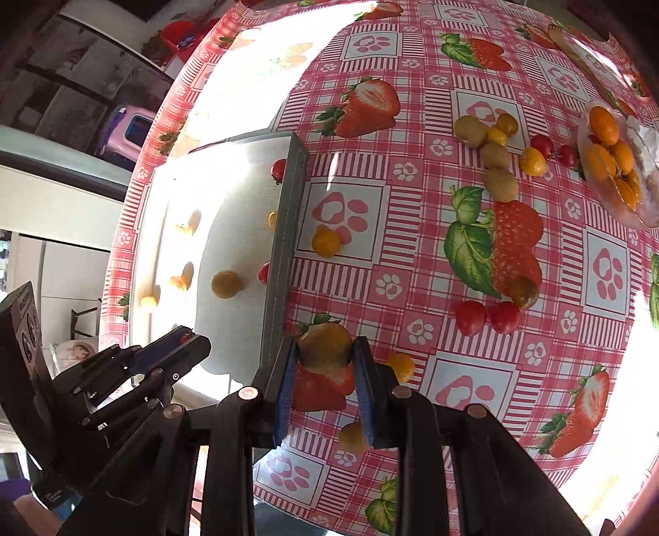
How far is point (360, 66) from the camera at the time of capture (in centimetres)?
20.5

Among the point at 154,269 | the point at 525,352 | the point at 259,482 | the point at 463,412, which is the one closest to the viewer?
the point at 463,412

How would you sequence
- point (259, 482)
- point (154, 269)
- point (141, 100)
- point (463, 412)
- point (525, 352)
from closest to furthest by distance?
1. point (463, 412)
2. point (525, 352)
3. point (259, 482)
4. point (154, 269)
5. point (141, 100)

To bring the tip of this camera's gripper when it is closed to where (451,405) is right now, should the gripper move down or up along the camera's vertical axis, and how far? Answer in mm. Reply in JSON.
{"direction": "down", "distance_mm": 55}

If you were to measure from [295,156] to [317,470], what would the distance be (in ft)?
0.909

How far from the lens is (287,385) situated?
0.299ft

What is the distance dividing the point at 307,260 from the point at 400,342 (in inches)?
3.85

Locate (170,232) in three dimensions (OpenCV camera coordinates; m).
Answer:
(-0.191, -0.061, 0.272)

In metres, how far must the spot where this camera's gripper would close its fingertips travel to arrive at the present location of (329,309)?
0.068

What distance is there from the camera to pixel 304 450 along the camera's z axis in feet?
0.628

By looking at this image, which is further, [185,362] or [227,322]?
[227,322]

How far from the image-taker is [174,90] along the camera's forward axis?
0.252 metres

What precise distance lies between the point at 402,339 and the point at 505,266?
9.6 cm

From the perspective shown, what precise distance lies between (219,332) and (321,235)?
0.447ft

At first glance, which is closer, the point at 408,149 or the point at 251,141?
the point at 408,149

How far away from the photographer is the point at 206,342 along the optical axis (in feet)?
0.561

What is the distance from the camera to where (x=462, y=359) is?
156 mm

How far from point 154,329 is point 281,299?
7.97 inches

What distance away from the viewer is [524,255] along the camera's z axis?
0.144 meters

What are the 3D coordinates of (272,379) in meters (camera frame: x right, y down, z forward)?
(-0.019, 0.036, 0.087)

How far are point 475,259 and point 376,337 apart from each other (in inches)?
3.65

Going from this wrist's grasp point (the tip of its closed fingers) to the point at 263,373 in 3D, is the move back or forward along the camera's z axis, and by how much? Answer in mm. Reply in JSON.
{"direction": "back", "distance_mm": 36}

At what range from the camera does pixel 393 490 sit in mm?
158

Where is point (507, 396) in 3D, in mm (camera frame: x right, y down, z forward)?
(138, 86, 138)

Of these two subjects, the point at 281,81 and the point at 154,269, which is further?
the point at 154,269

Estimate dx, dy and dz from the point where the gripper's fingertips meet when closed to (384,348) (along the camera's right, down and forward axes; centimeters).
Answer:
(4.3, 1.3, 4.9)

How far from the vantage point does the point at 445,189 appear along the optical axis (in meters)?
0.170
